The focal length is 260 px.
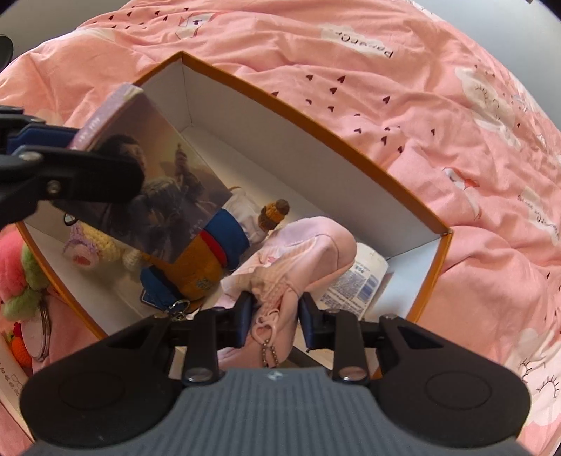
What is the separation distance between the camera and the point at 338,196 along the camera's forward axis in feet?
0.811

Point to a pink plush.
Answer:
(298,259)

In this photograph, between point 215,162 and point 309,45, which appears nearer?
point 215,162

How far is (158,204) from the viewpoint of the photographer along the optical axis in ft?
0.380

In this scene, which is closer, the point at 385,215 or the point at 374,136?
the point at 385,215

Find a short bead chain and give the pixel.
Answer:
(268, 353)

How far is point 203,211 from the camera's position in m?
0.141

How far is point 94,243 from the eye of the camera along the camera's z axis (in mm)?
188

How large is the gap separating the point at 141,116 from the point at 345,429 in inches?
4.51

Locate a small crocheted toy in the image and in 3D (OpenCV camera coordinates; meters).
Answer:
(91,249), at (-0.162, 0.014, 0.185)

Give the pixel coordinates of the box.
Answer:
(315, 129)

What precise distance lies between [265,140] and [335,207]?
9.9 cm

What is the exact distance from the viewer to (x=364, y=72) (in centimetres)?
36.8

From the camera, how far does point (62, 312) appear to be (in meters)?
0.191

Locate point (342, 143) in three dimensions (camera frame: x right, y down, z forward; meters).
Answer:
(0.050, -0.068, 0.187)

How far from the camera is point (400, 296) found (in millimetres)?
195

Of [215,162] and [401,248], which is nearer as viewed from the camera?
[401,248]

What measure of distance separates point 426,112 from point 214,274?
40.9cm

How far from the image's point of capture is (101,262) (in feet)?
0.683

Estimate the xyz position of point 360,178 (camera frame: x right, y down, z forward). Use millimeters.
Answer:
(69, -45, 204)
